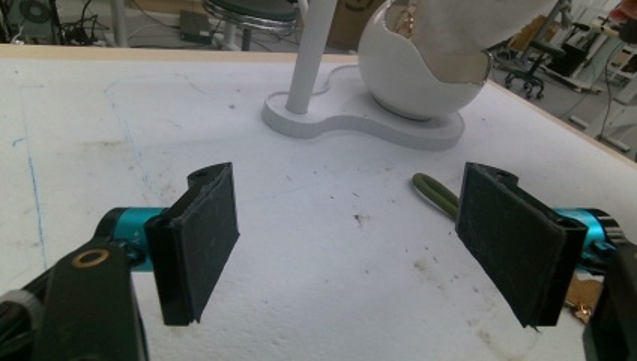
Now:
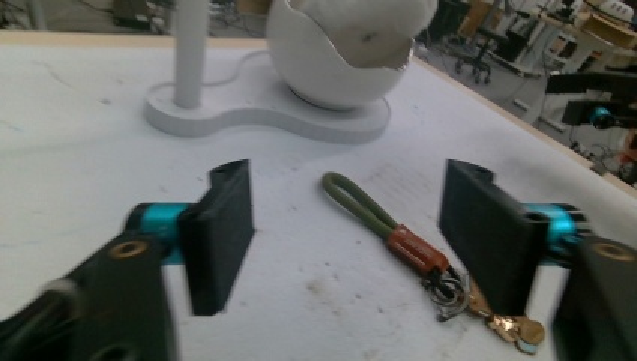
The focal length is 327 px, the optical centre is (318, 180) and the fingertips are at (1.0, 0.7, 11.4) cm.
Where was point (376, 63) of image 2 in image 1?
[459, 79]
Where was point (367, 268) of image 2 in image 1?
[460, 254]
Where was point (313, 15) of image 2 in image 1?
[407, 36]
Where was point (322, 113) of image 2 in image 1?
[405, 122]
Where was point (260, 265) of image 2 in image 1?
[374, 244]
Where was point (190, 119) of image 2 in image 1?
[302, 123]
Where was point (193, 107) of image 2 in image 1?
[301, 113]
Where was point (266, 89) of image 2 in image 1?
[351, 99]
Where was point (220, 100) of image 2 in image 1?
[319, 107]
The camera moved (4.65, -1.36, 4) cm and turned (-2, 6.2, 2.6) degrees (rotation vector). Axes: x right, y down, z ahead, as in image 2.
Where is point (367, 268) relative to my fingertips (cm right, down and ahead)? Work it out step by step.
Match in image 1: (460, 254)
Lens distortion: small
With the camera's turn undone = (460, 254) rotated by (2, -6.2, -2.6) degrees = (422, 234)
Disparity in x = 422 - 367 = 55 px
Pixels from centre = 422 - 318 = 104 px
Depth = (focal length × move right - pixels from centre × move ahead) / disparity = (327 × 4.65 - 104 × 4) / 55 = (1520.55 - 416) / 55 = 1104.55 / 55 = 20.1 cm
Right of the camera = (x - centre x) × depth / focal length = (367 - 318) × 20.1 / 327 = 3.0 cm
Down from the camera = (y - centre y) × depth / focal length = (268 - 180) × 20.1 / 327 = 5.4 cm
Offset = (right, down, depth) - fingertips = (3.0, 5.4, 20.1) - (1.0, 0.7, 11.4) = (2.0, 4.7, 8.7) cm
Between the fingers? no
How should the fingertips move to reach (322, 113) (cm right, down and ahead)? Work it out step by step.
Match in image 1: (405, 122)
Lens distortion: small
With the camera's turn undone = (405, 122) rotated by (2, -6.2, -2.6) degrees = (366, 109)
Disparity in x = 366 - 322 = 44 px
Pixels from centre = 366 - 318 = 48 px
Depth = (focal length × move right - pixels from centre × move ahead) / disparity = (327 × 4.65 - 48 × 4) / 44 = (1520.55 - 192) / 44 = 1328.55 / 44 = 30.2 cm
Right of the camera = (x - centre x) × depth / focal length = (322 - 318) × 30.2 / 327 = 0.4 cm
Down from the camera = (y - centre y) × depth / focal length = (113 - 180) × 30.2 / 327 = -6.2 cm
Offset = (right, down, depth) - fingertips = (0.4, -6.2, 30.2) - (1.0, 0.7, 11.4) = (-0.6, -6.9, 18.8) cm
Between the fingers? no
